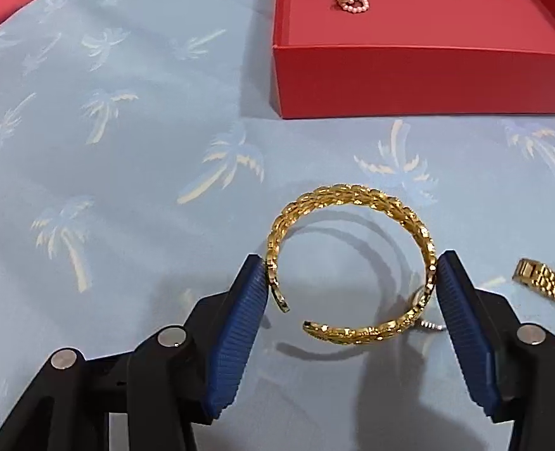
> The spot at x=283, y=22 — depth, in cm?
21.4
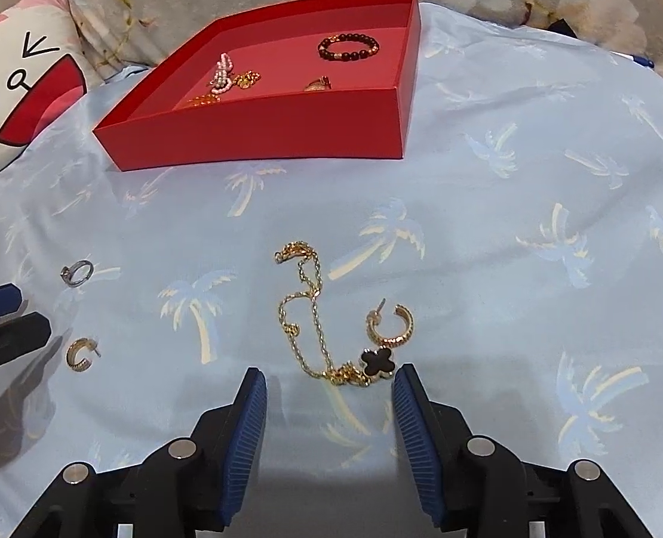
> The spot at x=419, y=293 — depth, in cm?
14.9
